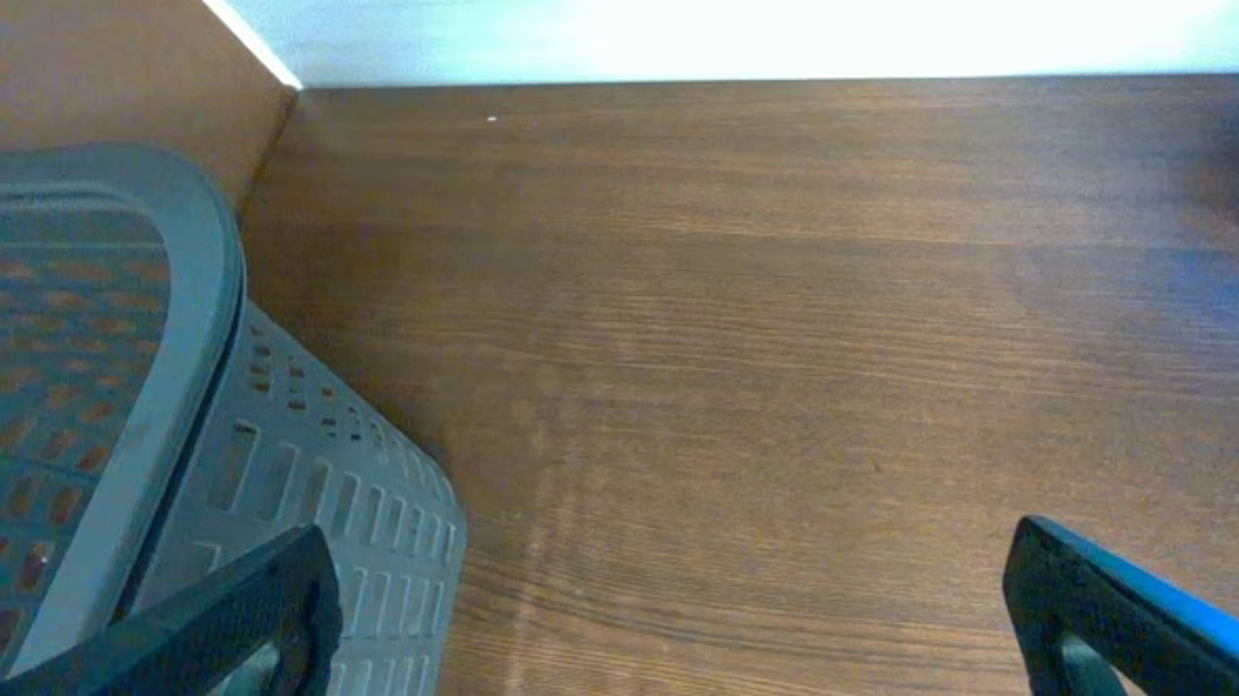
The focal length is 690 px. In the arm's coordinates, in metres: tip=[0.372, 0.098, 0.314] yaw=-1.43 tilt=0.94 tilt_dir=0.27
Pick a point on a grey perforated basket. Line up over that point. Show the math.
Grey perforated basket: pixel (194, 442)
Going straight down, the gripper lands at: (771, 641)
Gap right in the image ≈ -0.132 m
Gap up in the image ≈ 0.036 m
Image right, in the arm's axes = (cos(yaw), sin(yaw)) = (cos(-1.43), sin(-1.43)) = (0.140, -0.990)
Image up, in the arm's axes = (-sin(yaw), cos(yaw)) = (0.990, 0.140)
Move = gap right × image right + gap up × image up = -0.132 × (0.140, -0.990) + 0.036 × (0.990, 0.140) = (0.017, 0.136) m
Goal = tip + move = (0.372, 0.098) + (0.017, 0.136) = (0.389, 0.234) m
Distance to move = √(0.017² + 0.136²) = 0.137 m
Lined up to begin with (within 0.02 m)? 0.137 ≥ 0.02, so no
